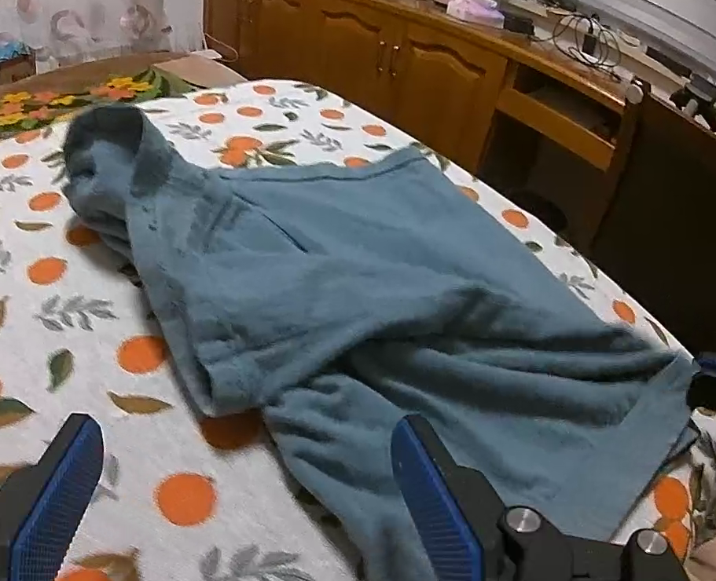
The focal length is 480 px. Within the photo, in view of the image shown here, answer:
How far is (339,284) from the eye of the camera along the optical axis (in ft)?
0.631

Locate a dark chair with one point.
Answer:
[692,215]

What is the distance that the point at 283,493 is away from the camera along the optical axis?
151mm

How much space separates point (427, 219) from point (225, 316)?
152mm

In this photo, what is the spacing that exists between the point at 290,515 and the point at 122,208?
15.2 cm

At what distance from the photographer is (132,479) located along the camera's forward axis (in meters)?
0.139

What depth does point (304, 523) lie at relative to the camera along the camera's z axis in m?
0.144

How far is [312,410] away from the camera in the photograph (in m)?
0.160

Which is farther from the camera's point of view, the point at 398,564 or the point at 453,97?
the point at 453,97

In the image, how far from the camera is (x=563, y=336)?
20.6 cm

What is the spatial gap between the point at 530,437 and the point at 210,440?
0.401 ft

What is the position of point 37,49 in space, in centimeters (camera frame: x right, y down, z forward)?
(-118.2, -97.0, 141.1)

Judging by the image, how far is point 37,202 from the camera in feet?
0.762

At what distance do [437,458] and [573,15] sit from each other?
5.234 ft

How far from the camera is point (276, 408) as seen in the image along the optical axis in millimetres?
159

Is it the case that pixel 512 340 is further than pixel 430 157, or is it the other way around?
pixel 430 157

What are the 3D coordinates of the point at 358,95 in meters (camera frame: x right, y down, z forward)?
(0.022, -0.633, 1.502)

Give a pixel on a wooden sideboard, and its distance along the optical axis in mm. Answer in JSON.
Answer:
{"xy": [416, 50], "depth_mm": 1284}
